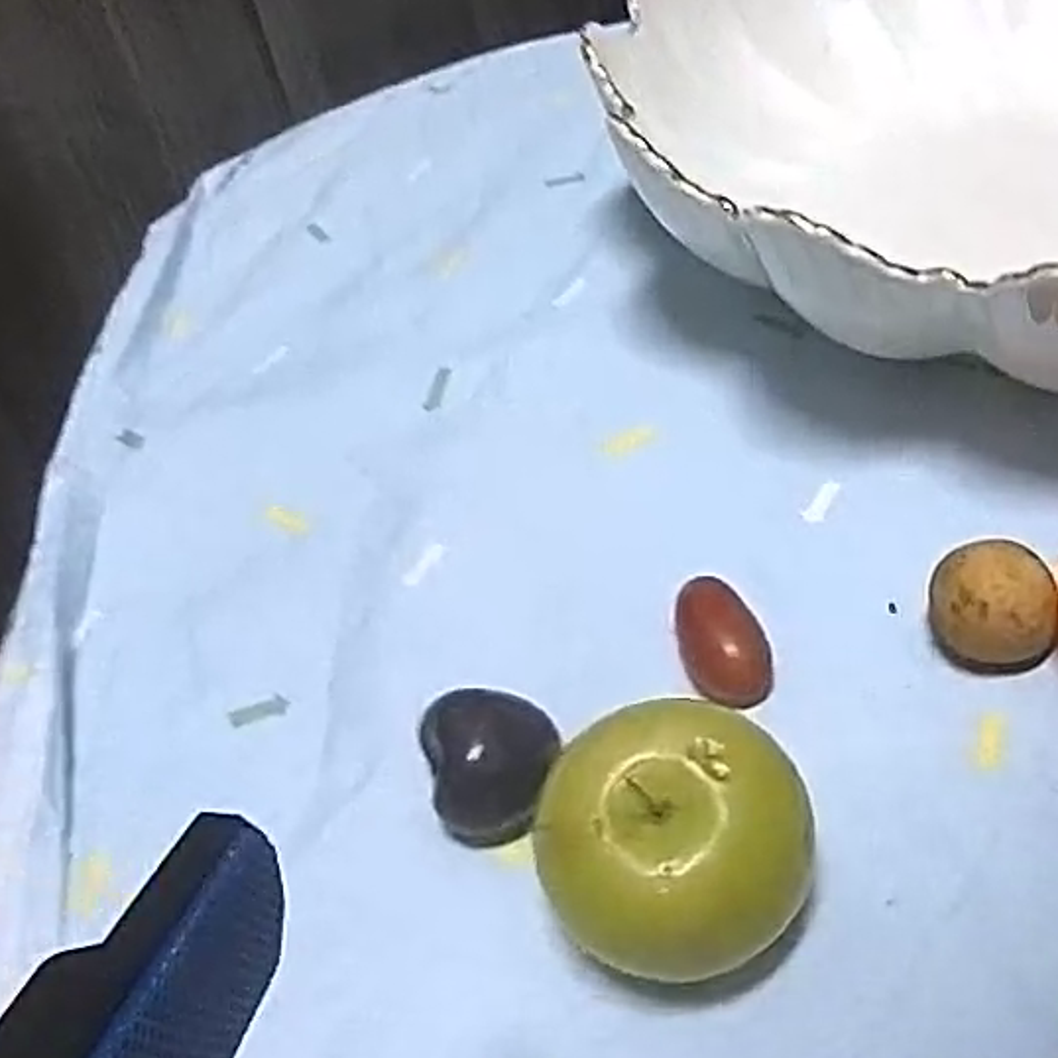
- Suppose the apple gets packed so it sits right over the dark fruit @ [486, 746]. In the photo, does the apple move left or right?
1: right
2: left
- 2: left
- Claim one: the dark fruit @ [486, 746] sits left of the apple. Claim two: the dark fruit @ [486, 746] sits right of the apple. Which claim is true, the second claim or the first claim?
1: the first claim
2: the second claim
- 1: the first claim
